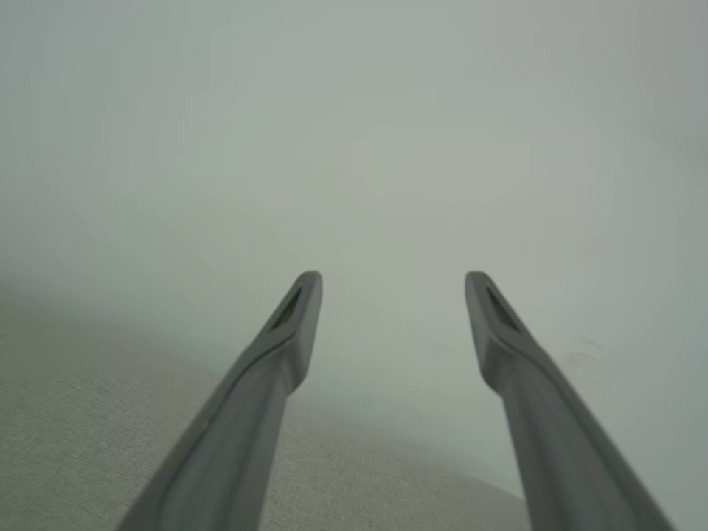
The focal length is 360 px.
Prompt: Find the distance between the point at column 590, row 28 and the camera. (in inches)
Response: 16.3 inches.

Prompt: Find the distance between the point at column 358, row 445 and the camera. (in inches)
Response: 15.9 inches.

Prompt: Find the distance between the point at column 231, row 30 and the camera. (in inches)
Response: 19.4 inches.

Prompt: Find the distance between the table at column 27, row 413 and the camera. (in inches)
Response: 12.3 inches.

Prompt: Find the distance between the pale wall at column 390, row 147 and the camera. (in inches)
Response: 19.3 inches.

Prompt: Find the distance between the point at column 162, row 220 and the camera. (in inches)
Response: 22.5 inches.

